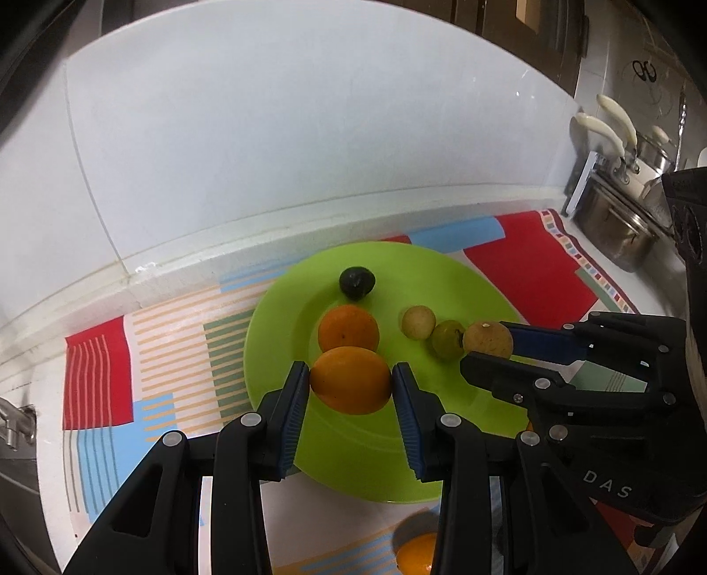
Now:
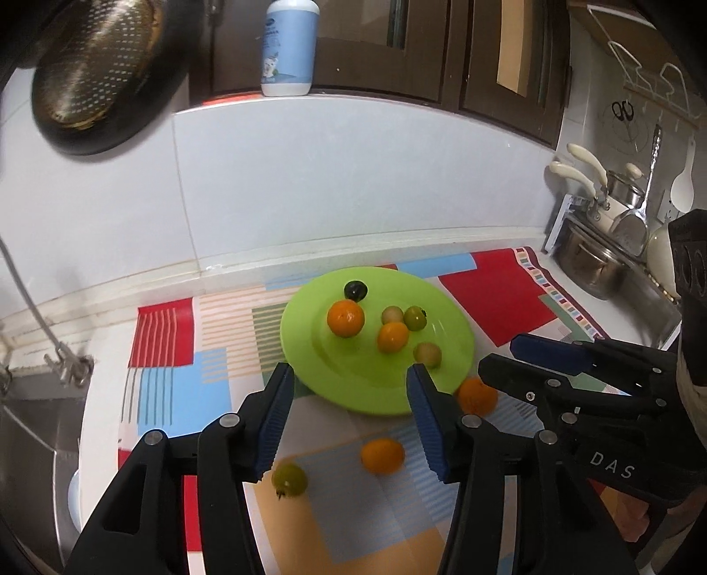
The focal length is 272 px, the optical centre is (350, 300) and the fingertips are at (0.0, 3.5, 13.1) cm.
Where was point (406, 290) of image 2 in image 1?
[429, 275]
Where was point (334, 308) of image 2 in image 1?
[329, 316]
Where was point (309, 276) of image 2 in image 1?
[283, 264]
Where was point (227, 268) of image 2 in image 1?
[163, 267]
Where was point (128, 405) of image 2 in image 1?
[72, 487]
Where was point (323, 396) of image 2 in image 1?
[312, 476]
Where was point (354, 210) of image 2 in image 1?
[345, 160]
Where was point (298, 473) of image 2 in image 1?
out of view
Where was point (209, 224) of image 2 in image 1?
[125, 205]
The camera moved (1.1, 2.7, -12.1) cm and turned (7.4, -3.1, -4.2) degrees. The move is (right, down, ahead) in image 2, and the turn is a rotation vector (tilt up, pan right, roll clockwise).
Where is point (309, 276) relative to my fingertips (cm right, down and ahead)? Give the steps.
Same point in image 1: (283, 264)
Lens distortion: small
With the camera's turn undone = (283, 264) rotated by (-7.4, 3.1, 4.2) degrees = (300, 295)
Shift in y = 295 - 276 = 19 px
Pixels from centre = 295 - 300 = -5 px
Depth = (focal length * move down - pixels from centre * move ahead) / shift = (272 * 2.7 - (-5) * (-12.1)) / 19 = (734.4 - 60.5) / 19 = 673.9 / 19 = 35.5 cm
Right of the camera ~ -5.5 cm
Down from the camera ~ -3.1 cm
Offset = (right, down, depth) - fingertips = (-5.5, -3.1, 35.5) - (0.0, 3.5, 13.1) = (-5.5, -6.6, 22.4) cm
Between the fingers? no
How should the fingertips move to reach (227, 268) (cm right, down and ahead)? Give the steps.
Same point in image 1: (163, 267)
Lens distortion: too large to triangulate
Depth by eye ~ 32.4 cm
Right of the camera ~ -15.9 cm
Down from the camera ~ -4.1 cm
Offset = (right, down, depth) - fingertips = (-15.9, -4.1, 32.4) - (0.0, 3.5, 13.1) = (-15.9, -7.6, 19.3) cm
Between the fingers? no
